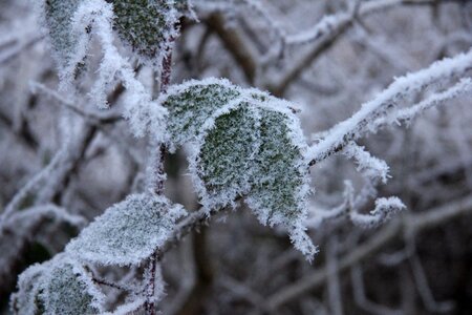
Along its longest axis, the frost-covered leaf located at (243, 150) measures 7.5 cm.
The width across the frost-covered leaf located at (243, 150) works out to 4.4 cm.
